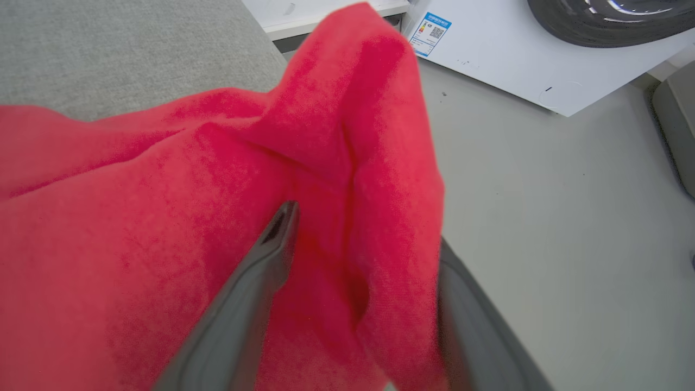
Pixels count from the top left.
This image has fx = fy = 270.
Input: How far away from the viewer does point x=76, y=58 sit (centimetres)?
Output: Measured from the camera, point x=76, y=58 is 12.7 centimeters away.
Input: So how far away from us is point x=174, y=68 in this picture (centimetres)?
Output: Along the camera's viewing axis, point x=174, y=68 is 14.6 centimeters out.
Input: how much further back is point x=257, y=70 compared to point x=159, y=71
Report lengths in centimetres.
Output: With point x=159, y=71 set to zero depth, point x=257, y=70 sits at 3.3 centimeters.
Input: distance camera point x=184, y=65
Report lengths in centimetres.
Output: The distance from the camera to point x=184, y=65 comes out to 15.0 centimeters.
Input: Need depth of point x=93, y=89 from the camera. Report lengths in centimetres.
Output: The estimated depth of point x=93, y=89 from the camera is 12.5 centimeters.
